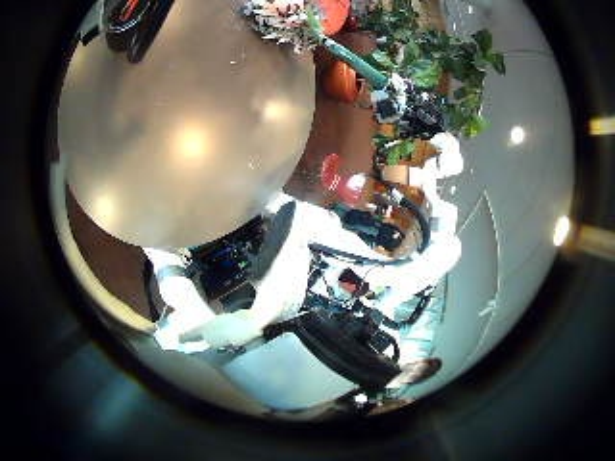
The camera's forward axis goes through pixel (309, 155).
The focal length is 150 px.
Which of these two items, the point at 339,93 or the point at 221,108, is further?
the point at 339,93

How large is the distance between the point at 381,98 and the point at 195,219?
56.6 centimetres

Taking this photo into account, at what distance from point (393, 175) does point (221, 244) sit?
7.963 m

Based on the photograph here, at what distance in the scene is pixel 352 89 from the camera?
170.9cm

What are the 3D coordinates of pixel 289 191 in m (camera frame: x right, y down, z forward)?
(-0.260, 0.438, 1.787)

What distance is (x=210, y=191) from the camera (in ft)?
1.074

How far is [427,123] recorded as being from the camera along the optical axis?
0.343 metres

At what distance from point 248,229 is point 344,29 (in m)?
3.246

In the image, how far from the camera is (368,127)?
13.502 feet

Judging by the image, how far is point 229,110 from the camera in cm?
34.2

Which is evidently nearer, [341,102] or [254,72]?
[254,72]

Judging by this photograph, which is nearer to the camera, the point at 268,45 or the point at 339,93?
the point at 268,45

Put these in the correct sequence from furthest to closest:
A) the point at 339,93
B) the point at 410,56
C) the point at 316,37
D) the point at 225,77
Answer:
the point at 339,93 > the point at 410,56 > the point at 316,37 > the point at 225,77

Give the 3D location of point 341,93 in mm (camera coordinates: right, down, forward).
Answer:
(405, -822, 1781)

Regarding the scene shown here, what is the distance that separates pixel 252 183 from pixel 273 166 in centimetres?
10.0

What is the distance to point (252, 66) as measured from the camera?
14.39 inches

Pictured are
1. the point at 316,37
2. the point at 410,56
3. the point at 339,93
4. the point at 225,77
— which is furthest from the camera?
the point at 339,93

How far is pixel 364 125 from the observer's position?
377.0cm

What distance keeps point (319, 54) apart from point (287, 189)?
6.288 feet

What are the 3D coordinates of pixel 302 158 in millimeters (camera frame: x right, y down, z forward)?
(-94, 29, 1870)

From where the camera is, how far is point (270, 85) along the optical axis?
1.414 ft

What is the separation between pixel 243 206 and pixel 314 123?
1665mm

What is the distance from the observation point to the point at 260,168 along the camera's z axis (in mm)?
458
